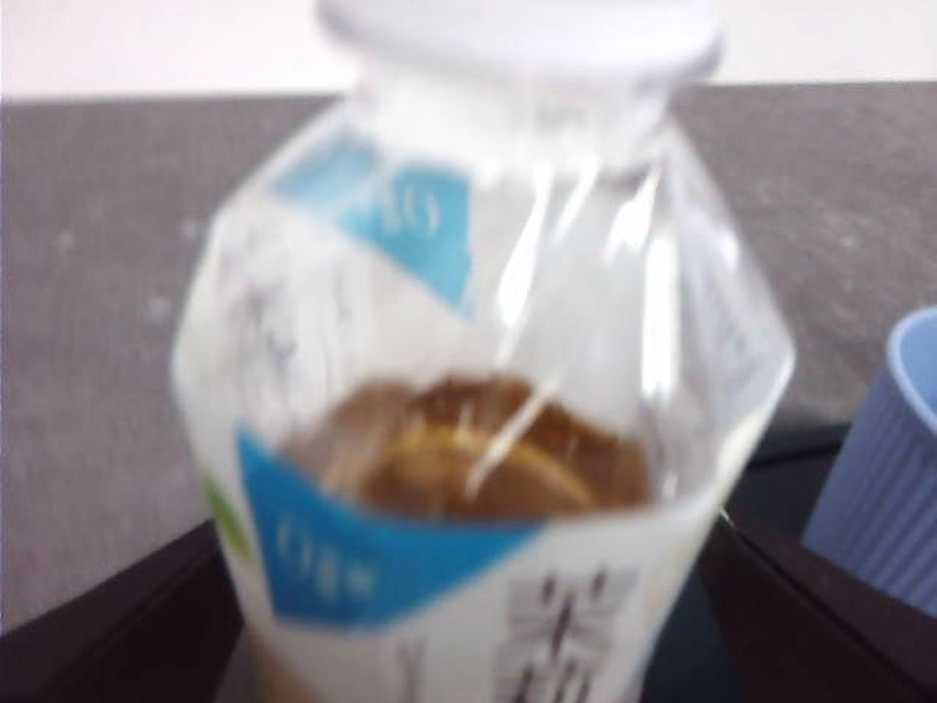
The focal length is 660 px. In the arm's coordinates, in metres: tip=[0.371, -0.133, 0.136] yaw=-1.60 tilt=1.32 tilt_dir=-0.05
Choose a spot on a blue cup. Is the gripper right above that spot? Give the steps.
Blue cup: at (873, 520)
Spot straight below the gripper: (484, 518)
Error right in the image ≈ 0.102 m
Error up in the image ≈ 0.033 m
Image right, in the arm's axes = (cos(yaw), sin(yaw)) = (cos(-1.60), sin(-1.60)) = (-0.029, -1.000)
Image up, in the arm's axes = (-sin(yaw), cos(yaw)) = (1.000, -0.029)
Move = error right * image right + error up * image up = 0.102 * (-0.029, -1.000) + 0.033 * (1.000, -0.029) = (0.030, -0.103) m
Goal = tip + move = (0.371, -0.133) + (0.030, -0.103) = (0.401, -0.236) m
Distance to move = sqrt(0.030^2 + (-0.103)^2) = 0.107 m
Lined up (within 0.02 m)? 0.107 >= 0.02, so no
